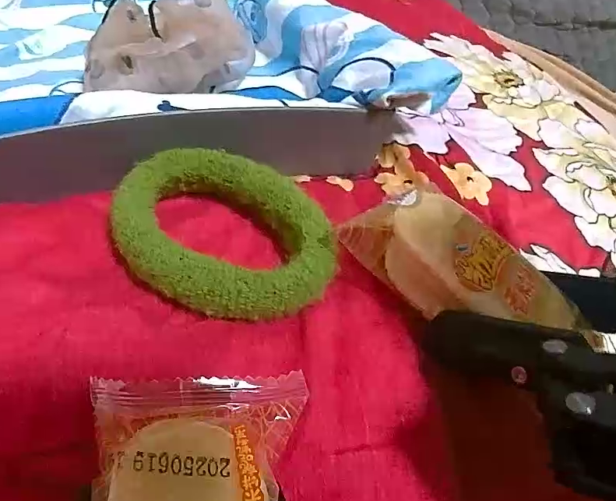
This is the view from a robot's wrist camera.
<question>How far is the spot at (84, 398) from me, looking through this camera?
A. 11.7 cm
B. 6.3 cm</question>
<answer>A.</answer>
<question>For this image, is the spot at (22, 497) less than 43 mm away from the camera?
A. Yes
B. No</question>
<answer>B.</answer>
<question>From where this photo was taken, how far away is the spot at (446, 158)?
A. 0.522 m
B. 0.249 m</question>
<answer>B.</answer>
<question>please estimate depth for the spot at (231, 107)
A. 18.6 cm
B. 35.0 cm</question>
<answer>A.</answer>
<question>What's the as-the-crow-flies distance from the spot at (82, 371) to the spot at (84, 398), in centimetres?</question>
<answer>0.9 cm</answer>
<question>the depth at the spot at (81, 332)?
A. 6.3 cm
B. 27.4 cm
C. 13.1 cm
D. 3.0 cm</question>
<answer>C.</answer>
